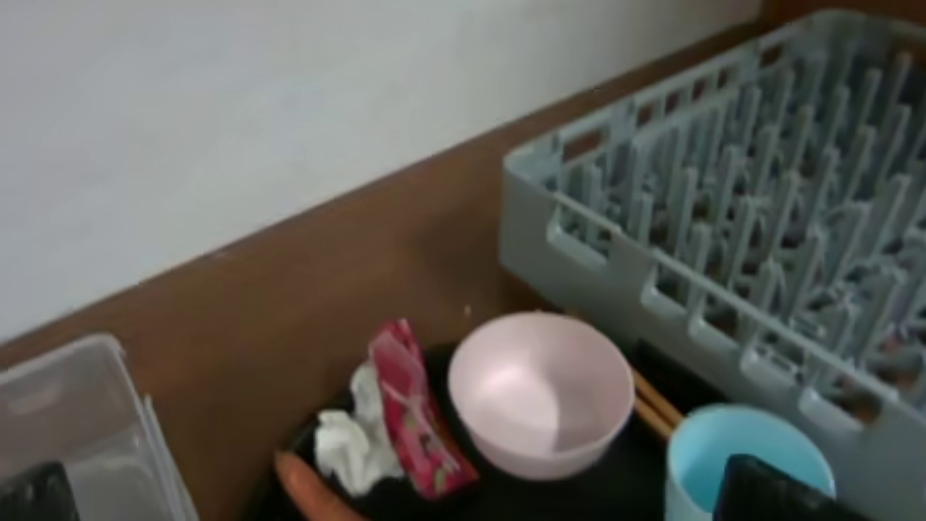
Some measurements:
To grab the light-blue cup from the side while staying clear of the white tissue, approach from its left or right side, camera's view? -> Right
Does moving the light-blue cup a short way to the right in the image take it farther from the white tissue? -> Yes
